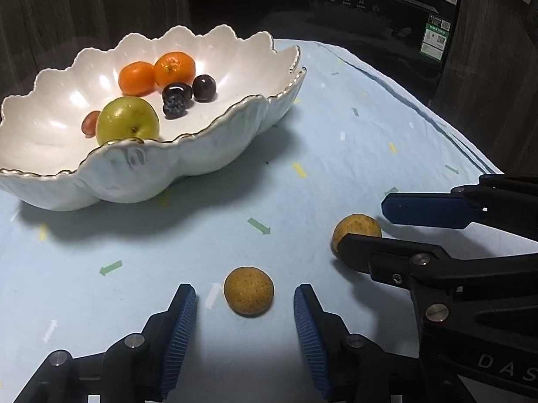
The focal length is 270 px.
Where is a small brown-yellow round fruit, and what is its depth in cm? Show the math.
Pixel: (248, 288)
Opposite edges: (223, 291), (274, 291)
Size in the image = 274 - 223 = 51 px
Physical size ≈ 2.3 cm
Distance from the camera = focal length * physical size / size in the image = 270 * 2.3 / 51 = 12.2 cm
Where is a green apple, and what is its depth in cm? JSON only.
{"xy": [125, 117], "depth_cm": 15.8}
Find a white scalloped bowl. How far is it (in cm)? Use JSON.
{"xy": [40, 158], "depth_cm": 18.5}
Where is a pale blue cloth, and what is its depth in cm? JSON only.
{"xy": [360, 137], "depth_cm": 21.7}
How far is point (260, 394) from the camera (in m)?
0.099
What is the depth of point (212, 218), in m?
0.162
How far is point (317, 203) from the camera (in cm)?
16.9
